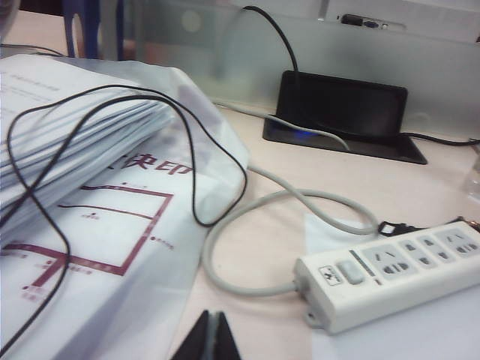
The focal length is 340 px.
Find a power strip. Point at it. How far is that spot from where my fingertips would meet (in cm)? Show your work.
Where the fingertips would meet: pixel (213, 317), depth ≈ 9.5 cm
Power strip: pixel (354, 285), depth ≈ 25.9 cm
Ahead = object depth - fingertip depth = 25.9 - 9.5 = 16.4 cm
Right of the fingertips ≈ 9.1 cm
Down from the fingertips ≈ 4.1 cm
Distance = √(ahead² + right² + down²) = √(16.4² + 9.1² + 4.1²) = 19.2 cm
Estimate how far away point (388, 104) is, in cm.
60.8
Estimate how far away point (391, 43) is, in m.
0.588
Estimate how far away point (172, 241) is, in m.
0.286
